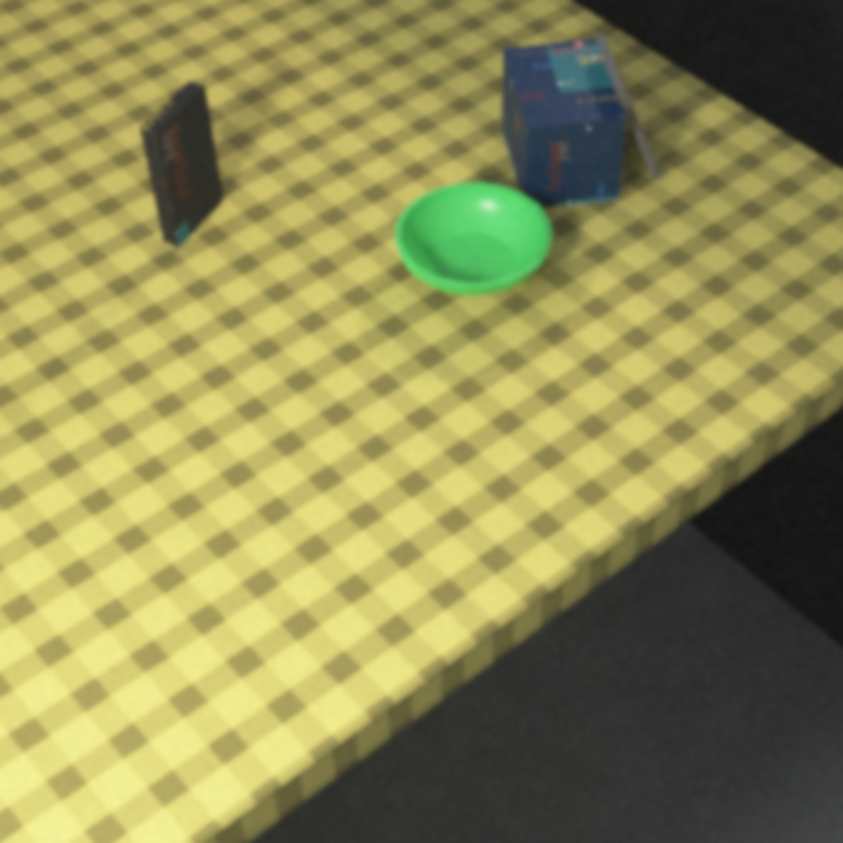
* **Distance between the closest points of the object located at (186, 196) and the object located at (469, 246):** 0.117 m
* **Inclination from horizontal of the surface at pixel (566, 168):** 90°
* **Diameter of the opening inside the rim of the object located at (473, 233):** 0.083 m
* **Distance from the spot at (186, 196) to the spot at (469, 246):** 0.168 m
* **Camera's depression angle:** 48°
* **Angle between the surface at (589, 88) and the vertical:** 90°
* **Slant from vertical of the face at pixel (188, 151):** 0°
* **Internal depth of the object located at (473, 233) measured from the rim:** 0.021 m
